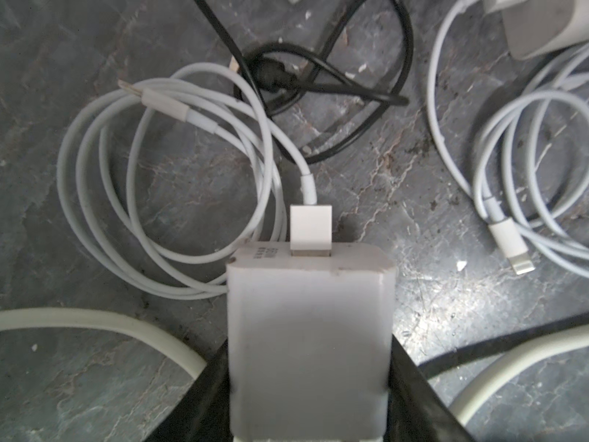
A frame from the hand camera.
<question>What is the depth value of the point at (506, 299) (m)? Digits only.</question>
<answer>0.097</answer>
<question>Depth to the point at (469, 178), please. Report lengths in m. Digits only.</question>
<answer>0.093</answer>
<question>Determine the distance from the point at (150, 300) to the point at (469, 178). Report lengths in m. Digits only.</question>
<answer>0.142</answer>
<question>How far is the point at (412, 258) away from the point at (212, 348) (m)? Digits only.</question>
<answer>0.093</answer>
<question>Compute the depth of the point at (212, 348) in camera coordinates. Report lengths in m. Digits only.</question>
<answer>0.113</answer>
<question>How far off is the point at (412, 258) from whoever took this picture (m)? Digits only.</question>
<answer>0.099</answer>
